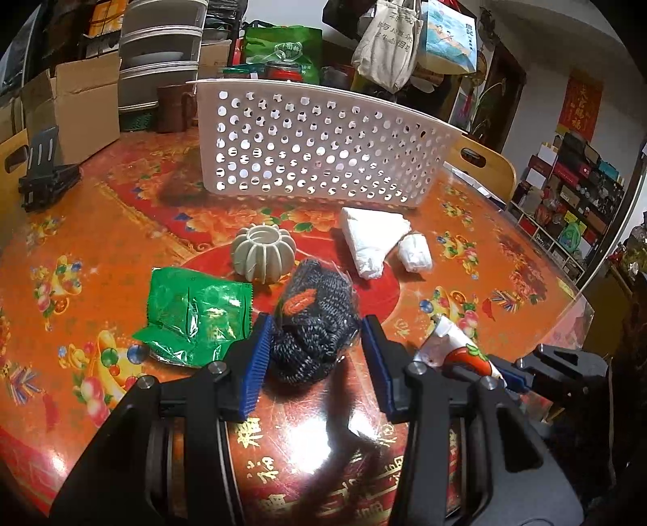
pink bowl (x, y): Pink bowl not visible.
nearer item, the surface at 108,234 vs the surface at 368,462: The surface at 368,462.
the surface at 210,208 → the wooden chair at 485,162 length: 0.849 m.
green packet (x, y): 198,316
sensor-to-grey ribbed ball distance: 0.148 m.
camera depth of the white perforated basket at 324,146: 0.213 m.
